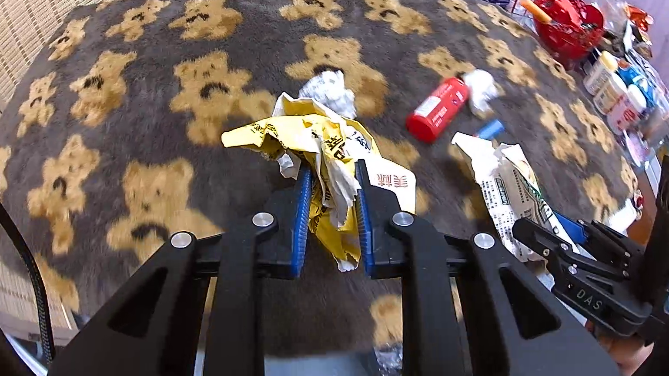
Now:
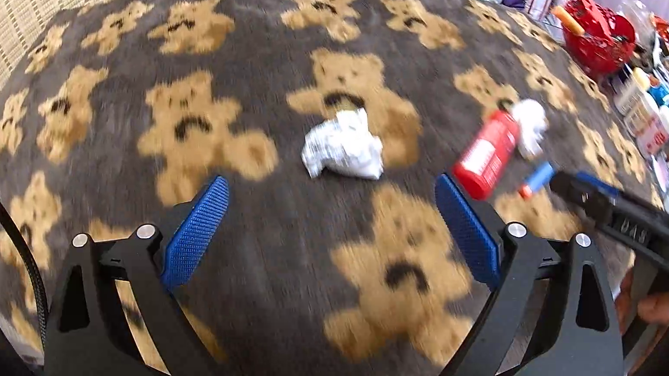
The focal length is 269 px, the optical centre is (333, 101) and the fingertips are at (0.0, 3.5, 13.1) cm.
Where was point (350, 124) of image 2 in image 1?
[331, 78]
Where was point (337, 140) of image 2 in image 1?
[321, 90]
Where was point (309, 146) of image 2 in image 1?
[302, 96]
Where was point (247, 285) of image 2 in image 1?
[258, 198]
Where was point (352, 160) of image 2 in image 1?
[331, 103]
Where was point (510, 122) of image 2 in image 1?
[461, 86]
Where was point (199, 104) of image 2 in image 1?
[219, 75]
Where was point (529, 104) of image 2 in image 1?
[479, 73]
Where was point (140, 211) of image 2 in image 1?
[174, 150]
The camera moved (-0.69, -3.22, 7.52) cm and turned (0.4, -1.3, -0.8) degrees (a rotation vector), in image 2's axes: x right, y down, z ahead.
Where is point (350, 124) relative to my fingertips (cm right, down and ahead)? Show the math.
Same point in image 1: (331, 78)
Lens distortion: small
With the camera's turn undone = (331, 78) rotated by (-0.4, 1.3, 0.8) degrees = (337, 80)
Parallax in y = 80 - 124 = -44 px
Pixels from centre = 80 - 101 = -21 px
Depth = (focal length * move down - pixels from centre * move ahead) / parallax = (269 * (-3.22) - (-21) * 7.52) / (-44) = (-866.18 - (-157.92)) / (-44) = -708.26 / (-44) = 16.1 cm
Right of the camera = (x - centre x) * depth / focal length = (350 - 333) * 16.1 / 269 = 1.0 cm
Down from the camera = (y - centre y) * depth / focal length = (124 - 101) * 16.1 / 269 = 1.4 cm
From the fingertips = (right, down, depth) - fingertips = (1.0, 1.4, 16.1) - (0.0, 3.5, 13.1) = (1.0, -2.1, 3.0) cm
Between the fingers? no
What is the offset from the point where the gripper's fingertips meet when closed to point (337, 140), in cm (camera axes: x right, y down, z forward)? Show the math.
Same point in image 1: (321, 90)
Lens distortion: small
With the camera's turn undone = (321, 90) rotated by (-0.4, 1.3, 0.8) degrees = (327, 92)
Parallax in y = 92 - 140 = -48 px
Pixels from centre = 92 - 101 = -9 px
Depth = (focal length * move down - pixels from centre * move ahead) / parallax = (269 * (-3.22) - (-9) * 7.52) / (-48) = (-866.18 - (-67.68)) / (-48) = -798.5 / (-48) = 16.6 cm
Right of the camera = (x - centre x) * depth / focal length = (337 - 333) * 16.6 / 269 = 0.2 cm
Down from the camera = (y - centre y) * depth / focal length = (140 - 101) * 16.6 / 269 = 2.4 cm
From the fingertips = (right, down, depth) - fingertips = (0.2, 2.4, 16.6) - (0.0, 3.5, 13.1) = (0.2, -1.1, 3.5) cm
Between the fingers? no
